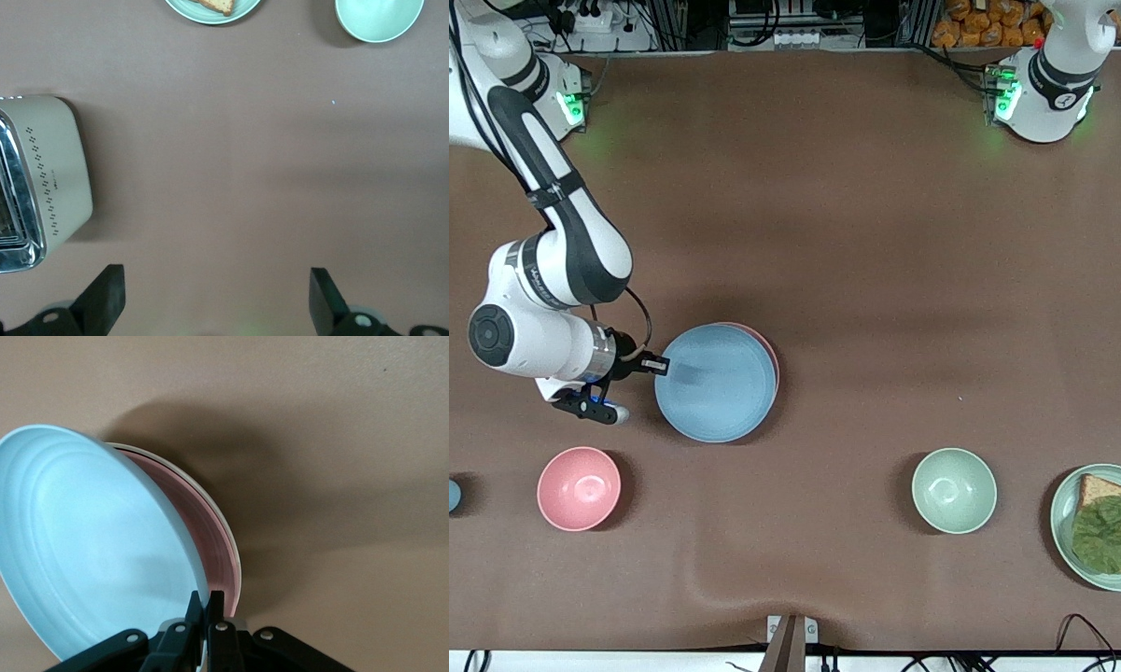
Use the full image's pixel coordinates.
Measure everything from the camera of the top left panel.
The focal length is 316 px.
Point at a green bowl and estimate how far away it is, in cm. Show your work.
Location: (380, 1)
Edges: (335, 5), (423, 5)
Size in pixels = 423 - 335 = 88 px
Actual size ≈ 13.2 cm
Distance = focal length · actual size / size in pixels = 316 · 13.2 / 88 = 47.4 cm
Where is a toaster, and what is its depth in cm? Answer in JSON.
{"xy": [48, 179], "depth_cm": 46.9}
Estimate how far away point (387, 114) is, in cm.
57.1
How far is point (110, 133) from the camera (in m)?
0.583
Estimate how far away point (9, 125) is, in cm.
40.8
